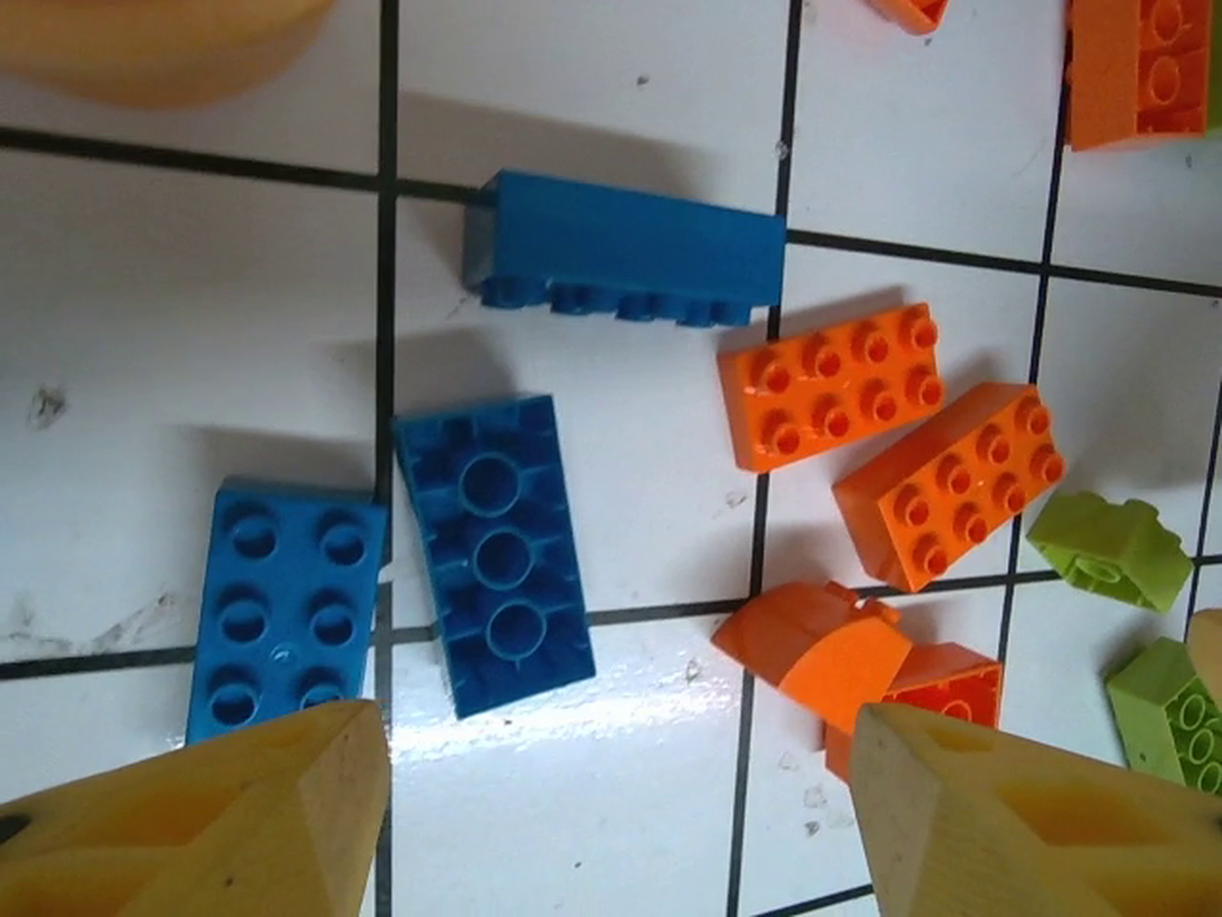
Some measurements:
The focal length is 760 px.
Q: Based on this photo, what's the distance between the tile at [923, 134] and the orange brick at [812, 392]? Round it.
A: About 8 cm.
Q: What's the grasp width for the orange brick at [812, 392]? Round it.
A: About 3 cm.
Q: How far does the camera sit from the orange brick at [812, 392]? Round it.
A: About 20 cm.
